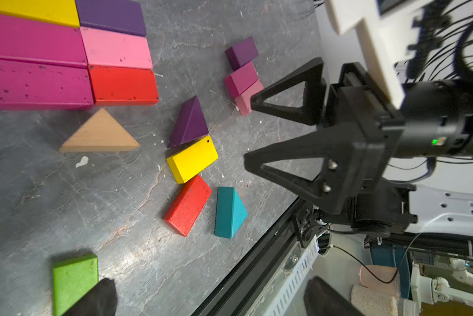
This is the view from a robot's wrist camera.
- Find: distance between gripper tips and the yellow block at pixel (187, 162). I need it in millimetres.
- 150 millimetres
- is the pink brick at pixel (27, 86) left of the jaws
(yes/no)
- Yes
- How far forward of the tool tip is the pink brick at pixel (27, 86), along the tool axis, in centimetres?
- 9.4 centimetres
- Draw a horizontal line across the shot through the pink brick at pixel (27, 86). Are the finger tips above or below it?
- Below
